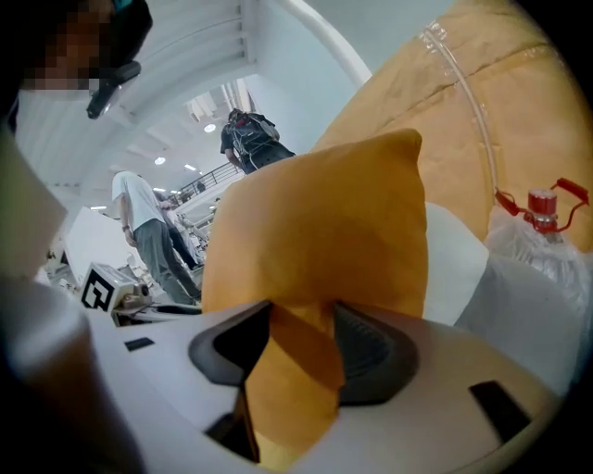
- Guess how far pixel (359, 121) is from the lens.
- approximately 0.570 m
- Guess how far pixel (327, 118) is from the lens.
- approximately 0.819 m
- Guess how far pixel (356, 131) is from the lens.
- approximately 0.631 m
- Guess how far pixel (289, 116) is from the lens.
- approximately 1.307 m
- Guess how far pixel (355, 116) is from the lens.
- approximately 0.573 m
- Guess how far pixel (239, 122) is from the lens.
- approximately 1.014 m
